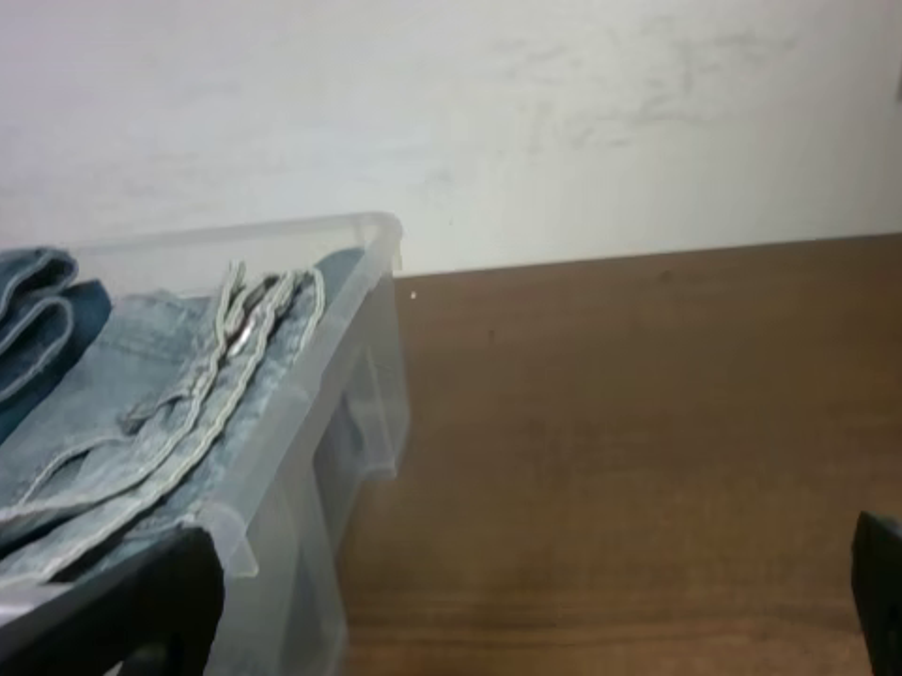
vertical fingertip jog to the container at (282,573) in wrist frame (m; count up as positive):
-0.09
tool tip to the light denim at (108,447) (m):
0.23
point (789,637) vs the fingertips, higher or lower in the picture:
lower
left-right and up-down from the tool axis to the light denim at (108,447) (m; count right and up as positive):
[-0.17, -0.08]
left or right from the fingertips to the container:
left
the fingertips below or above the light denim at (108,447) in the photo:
below
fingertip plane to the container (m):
0.08
